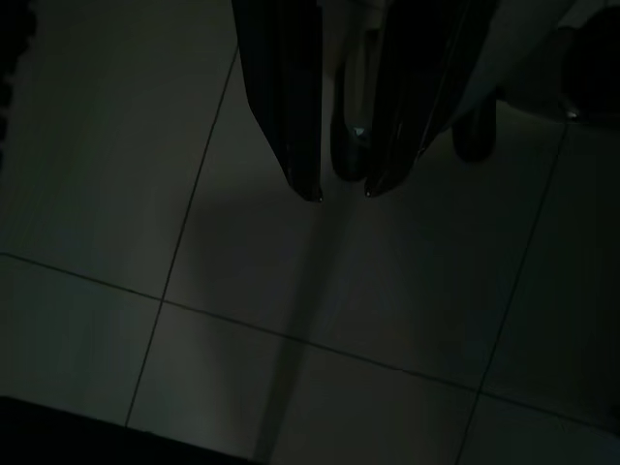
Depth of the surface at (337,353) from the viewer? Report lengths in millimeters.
Measured from the camera, the surface at (337,353) is 720 mm away.
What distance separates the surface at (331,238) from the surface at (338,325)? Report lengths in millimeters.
The surface at (331,238) and the surface at (338,325) sit about 162 mm from each other.
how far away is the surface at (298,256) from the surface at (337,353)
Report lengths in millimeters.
The distance from the surface at (337,353) to the surface at (298,256) is 197 mm.
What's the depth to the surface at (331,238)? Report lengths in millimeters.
The estimated depth of the surface at (331,238) from the camera is 701 mm.
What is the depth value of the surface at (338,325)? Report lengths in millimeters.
From where the picture was taken, the surface at (338,325) is about 715 mm away.
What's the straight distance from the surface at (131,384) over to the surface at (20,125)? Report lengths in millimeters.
Going straight from the surface at (131,384) to the surface at (20,125) covers 521 mm.
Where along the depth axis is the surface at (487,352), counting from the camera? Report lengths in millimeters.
The surface at (487,352) lies at roughly 722 mm from the camera.
